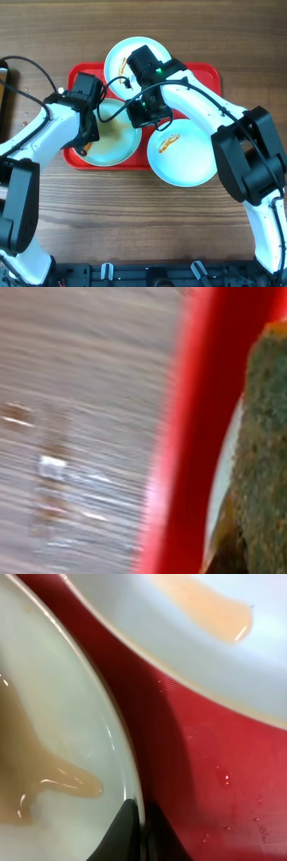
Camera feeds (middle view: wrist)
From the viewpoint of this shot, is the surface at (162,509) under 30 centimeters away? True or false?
True
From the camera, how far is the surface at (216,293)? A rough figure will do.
10 centimeters
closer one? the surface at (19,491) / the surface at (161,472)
The surface at (161,472)
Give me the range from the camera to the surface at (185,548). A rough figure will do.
13 centimeters
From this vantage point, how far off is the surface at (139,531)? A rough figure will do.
13 centimeters
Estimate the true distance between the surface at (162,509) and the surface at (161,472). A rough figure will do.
1 centimeter
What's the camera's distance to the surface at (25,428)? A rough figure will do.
14 centimeters
